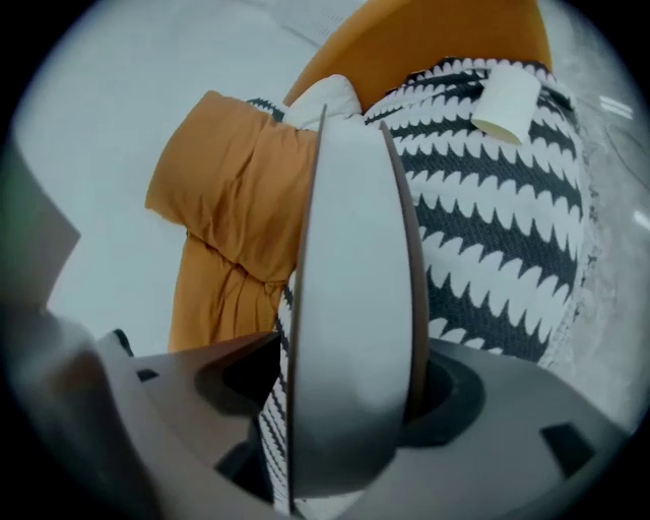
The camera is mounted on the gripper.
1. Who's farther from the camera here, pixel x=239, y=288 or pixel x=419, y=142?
pixel x=239, y=288
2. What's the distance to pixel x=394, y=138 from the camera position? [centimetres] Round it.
18 cm
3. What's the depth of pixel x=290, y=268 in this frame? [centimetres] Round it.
30 cm
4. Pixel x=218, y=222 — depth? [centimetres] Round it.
28 cm
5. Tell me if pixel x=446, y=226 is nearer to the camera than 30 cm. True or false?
true
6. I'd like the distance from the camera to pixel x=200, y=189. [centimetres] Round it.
25 cm
